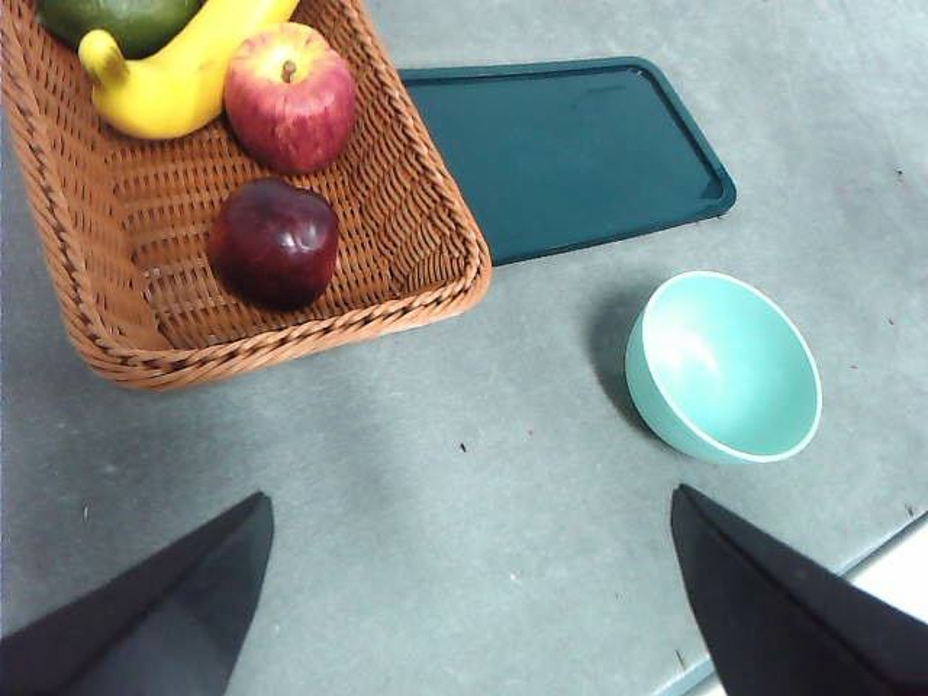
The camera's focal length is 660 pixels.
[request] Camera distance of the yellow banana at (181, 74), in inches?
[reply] 13.3 in, roughly.
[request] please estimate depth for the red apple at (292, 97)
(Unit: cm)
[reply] Roughly 33.8 cm.
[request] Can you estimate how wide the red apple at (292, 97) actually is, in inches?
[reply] About 2.9 in.
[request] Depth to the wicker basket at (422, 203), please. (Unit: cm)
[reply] 36.9 cm, roughly.
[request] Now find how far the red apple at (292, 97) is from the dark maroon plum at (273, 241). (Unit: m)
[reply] Close to 0.084 m.
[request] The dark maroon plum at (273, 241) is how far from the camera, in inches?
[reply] Maybe 12.1 in.
